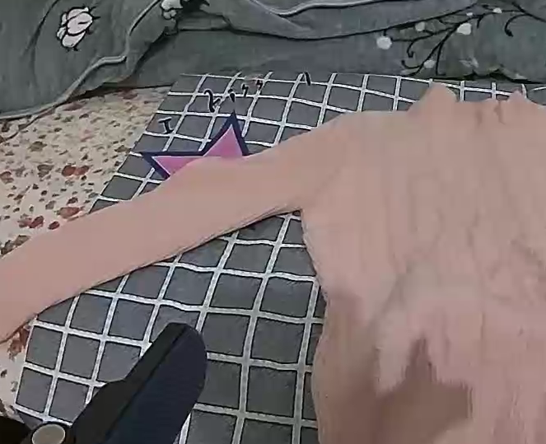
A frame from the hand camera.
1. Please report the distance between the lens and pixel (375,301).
The image puts pixel (375,301) at a depth of 14.0 inches.
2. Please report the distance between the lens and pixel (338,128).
The image puts pixel (338,128) at a depth of 21.7 inches.
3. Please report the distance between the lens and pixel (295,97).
The image puts pixel (295,97) at a depth of 23.8 inches.
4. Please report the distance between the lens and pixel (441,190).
The image puts pixel (441,190) at a depth of 17.7 inches.
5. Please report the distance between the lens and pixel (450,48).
The image puts pixel (450,48) at a depth of 23.8 inches.
